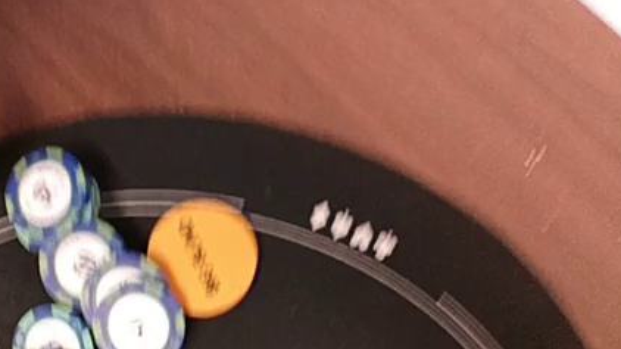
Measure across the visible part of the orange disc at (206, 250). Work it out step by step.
True size ≈ 5.1 cm
Edge pixels: (178, 206), (239, 301)
Apparent size = √((239 - 178)² + (301 - 206)²) = 113 px
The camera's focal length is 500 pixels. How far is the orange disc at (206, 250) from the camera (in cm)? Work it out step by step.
Distance from the camera = focal length · true size / apparent size = 500 · 5.1 / 113 = 22.6 cm
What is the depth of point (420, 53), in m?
0.264
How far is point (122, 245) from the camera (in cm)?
20.5
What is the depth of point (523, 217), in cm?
23.4
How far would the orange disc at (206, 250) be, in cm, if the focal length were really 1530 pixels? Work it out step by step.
Distance from the camera = focal length · true size / apparent size = 1530 · 5.1 / 113 = 69.1 cm
